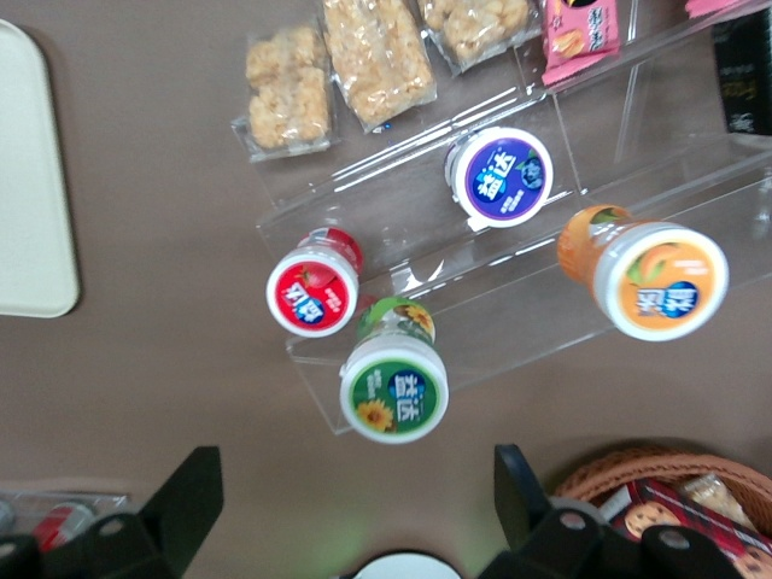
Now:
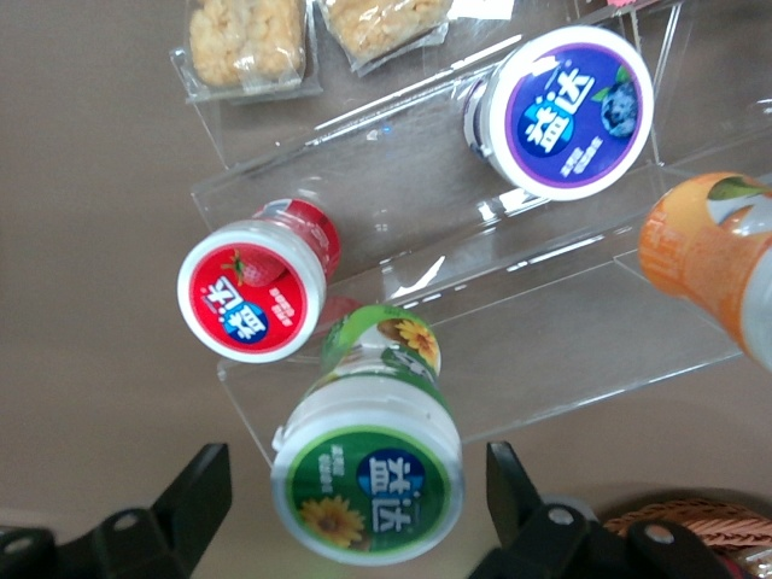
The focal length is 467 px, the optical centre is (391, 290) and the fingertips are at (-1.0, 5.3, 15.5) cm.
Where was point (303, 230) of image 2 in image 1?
[339, 250]
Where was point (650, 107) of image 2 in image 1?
[550, 171]
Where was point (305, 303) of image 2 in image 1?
[348, 297]
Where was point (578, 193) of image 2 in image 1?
[512, 223]
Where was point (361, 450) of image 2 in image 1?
[390, 372]
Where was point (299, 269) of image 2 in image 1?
[344, 276]
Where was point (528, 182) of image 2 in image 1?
[481, 218]
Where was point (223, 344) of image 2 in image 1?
[295, 326]
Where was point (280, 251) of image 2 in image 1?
[331, 265]
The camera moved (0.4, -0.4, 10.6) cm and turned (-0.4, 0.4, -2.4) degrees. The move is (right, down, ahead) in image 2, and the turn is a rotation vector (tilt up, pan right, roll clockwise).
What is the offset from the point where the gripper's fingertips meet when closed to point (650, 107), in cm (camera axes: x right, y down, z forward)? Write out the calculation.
Match in image 1: (550, 171)
Lens distortion: small
Without the rotation = (550, 171) rotated by (0.4, -0.4, 2.4) degrees = (552, 175)
Shift in x = 552 - 650 = -98 px
Pixels from centre = 552 - 391 = 161 px
Depth = (focal length * move right - pixels from centre * move ahead) / shift = (467 * 0.4 - 161 * 10.6) / (-98) = (186.8 - 1706.6) / (-98) = -1519.8 / (-98) = 15.5 cm
Right of the camera = (x - centre x) * depth / focal length = (650 - 391) * 15.5 / 467 = 8.6 cm
Down from the camera = (y - centre y) * depth / focal length = (107 - 290) * 15.5 / 467 = -6.1 cm
From the fingertips = (right, down, depth) - fingertips = (8.6, -6.1, 15.5) - (-1.0, 5.3, 15.5) = (9.6, -11.4, 0.0) cm
Between the fingers? no
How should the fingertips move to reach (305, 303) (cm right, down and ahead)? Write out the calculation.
Match in image 1: (348, 297)
Lens distortion: small
Without the rotation = (348, 297) rotated by (0.4, -0.4, 2.4) degrees = (345, 292)
Shift in x = 345 - 305 = 40 px
Pixels from centre = 345 - 391 = -46 px
Depth = (focal length * move right - pixels from centre * move ahead) / shift = (467 * 0.4 - (-46) * 10.6) / 40 = (186.8 - (-487.6)) / 40 = 674.4 / 40 = 16.9 cm
Right of the camera = (x - centre x) * depth / focal length = (305 - 391) * 16.9 / 467 = -3.1 cm
Down from the camera = (y - centre y) * depth / focal length = (303 - 290) * 16.9 / 467 = 0.5 cm
From the fingertips = (right, down, depth) - fingertips = (-3.1, 0.5, 16.9) - (-1.0, 5.3, 15.5) = (-2.1, -4.8, 1.4) cm
Between the fingers? no
